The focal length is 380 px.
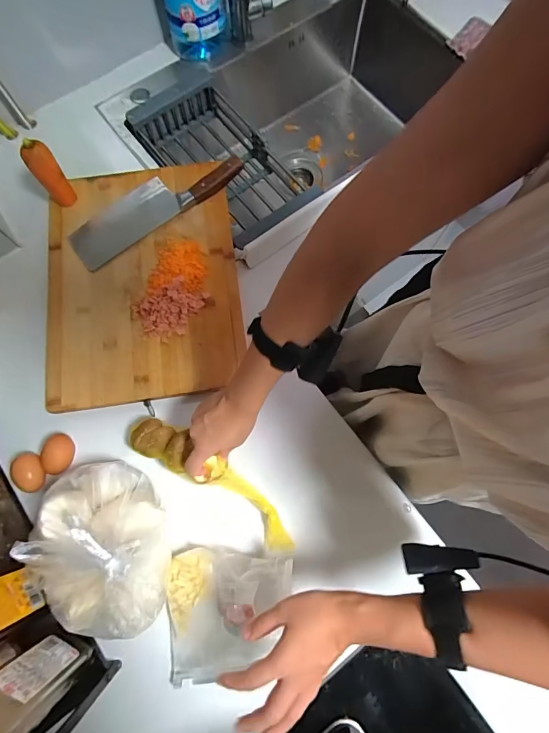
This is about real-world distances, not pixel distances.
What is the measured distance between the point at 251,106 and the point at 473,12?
55.2cm

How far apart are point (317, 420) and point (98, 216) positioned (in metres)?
0.513

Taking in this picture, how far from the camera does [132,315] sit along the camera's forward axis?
0.596 m

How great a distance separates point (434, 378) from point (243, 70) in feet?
2.721

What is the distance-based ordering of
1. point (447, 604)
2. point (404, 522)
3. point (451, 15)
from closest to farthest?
point (447, 604)
point (404, 522)
point (451, 15)

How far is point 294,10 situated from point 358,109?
0.279 metres

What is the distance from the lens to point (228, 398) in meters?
0.464

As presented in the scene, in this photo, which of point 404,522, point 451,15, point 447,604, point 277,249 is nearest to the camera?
point 447,604

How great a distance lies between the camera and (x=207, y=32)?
73.6cm

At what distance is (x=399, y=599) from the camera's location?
0.370 m

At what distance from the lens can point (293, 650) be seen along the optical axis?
366mm

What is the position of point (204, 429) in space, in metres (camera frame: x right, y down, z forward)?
(-0.087, 0.077, 0.470)

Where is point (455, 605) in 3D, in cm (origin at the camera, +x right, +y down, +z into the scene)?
(16.0, 21.0, 33.7)

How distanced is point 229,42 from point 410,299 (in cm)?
69.9

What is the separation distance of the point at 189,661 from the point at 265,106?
43.23 inches

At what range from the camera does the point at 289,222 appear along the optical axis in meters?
0.619

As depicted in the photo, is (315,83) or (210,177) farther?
(315,83)

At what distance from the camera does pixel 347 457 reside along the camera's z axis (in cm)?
57.3

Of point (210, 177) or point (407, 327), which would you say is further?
point (210, 177)

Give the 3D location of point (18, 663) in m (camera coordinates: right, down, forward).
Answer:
(-0.265, 0.307, 0.396)

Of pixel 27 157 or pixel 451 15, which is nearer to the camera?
pixel 27 157

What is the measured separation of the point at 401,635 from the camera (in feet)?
1.148

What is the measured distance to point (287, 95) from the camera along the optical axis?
0.935 m
